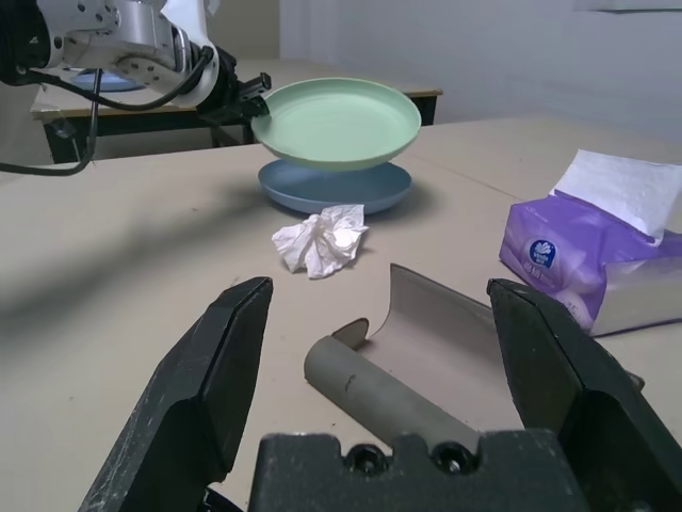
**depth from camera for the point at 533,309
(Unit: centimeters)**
9.8 cm.

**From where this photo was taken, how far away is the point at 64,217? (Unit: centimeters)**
43.8 cm.

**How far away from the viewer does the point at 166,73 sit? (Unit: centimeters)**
37.7 cm.

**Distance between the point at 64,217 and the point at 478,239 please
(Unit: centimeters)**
43.6 cm.

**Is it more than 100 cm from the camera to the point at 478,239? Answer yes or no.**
No.

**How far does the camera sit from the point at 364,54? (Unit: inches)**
85.0 in.

